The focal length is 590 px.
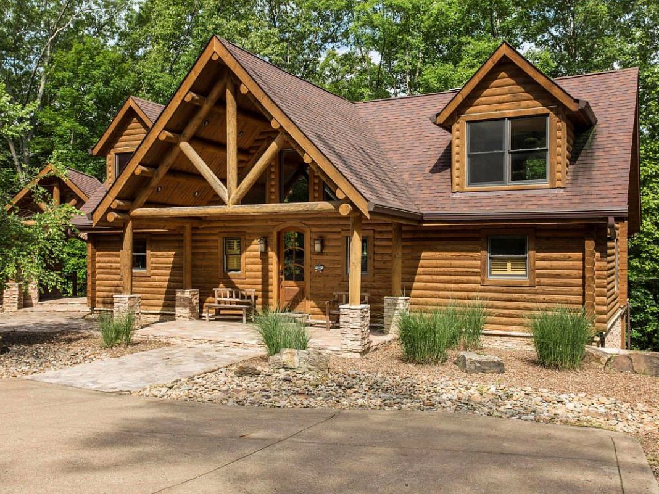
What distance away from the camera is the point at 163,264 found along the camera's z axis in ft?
58.1

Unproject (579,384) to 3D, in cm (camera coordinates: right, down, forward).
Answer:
(382, 210, 915)

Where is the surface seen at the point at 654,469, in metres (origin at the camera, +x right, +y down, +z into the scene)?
(3.06, 2.10, 5.66)

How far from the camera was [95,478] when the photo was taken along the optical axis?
509cm

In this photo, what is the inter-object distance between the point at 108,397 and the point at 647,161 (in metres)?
23.6

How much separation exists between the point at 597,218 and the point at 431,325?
428cm

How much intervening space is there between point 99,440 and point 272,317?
4.99 m

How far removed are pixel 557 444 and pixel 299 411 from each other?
3.17 m

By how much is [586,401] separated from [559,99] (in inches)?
280

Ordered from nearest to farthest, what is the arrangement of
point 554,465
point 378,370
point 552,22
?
point 554,465
point 378,370
point 552,22

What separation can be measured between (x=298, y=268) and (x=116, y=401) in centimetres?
814

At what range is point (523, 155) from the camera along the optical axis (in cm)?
1404

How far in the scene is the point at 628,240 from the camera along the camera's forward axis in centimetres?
2513

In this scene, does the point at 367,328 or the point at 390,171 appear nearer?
the point at 367,328

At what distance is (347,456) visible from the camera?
5777mm

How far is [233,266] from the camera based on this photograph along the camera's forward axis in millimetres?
16642

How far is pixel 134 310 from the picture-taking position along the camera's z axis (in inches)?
555

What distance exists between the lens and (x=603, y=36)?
28172mm

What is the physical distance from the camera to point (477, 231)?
13.6 m

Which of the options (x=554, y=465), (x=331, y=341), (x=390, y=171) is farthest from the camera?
(x=390, y=171)

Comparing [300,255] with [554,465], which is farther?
[300,255]

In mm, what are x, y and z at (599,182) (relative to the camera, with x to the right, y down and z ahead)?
(5743, -1379, 12737)

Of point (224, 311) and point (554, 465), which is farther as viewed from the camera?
point (224, 311)
